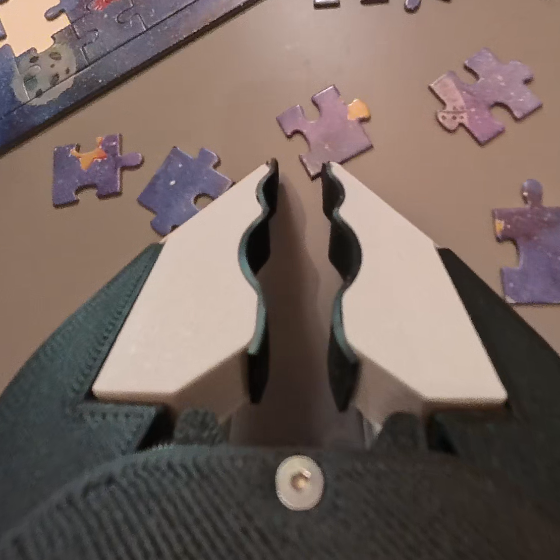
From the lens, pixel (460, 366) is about 7cm away.
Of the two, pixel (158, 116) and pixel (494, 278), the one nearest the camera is pixel (494, 278).
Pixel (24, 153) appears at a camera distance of 18cm.
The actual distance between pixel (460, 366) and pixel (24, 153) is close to 20cm.
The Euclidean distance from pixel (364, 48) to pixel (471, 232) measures 9cm.
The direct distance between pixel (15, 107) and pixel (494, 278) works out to 22cm.
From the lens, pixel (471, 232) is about 14cm away.
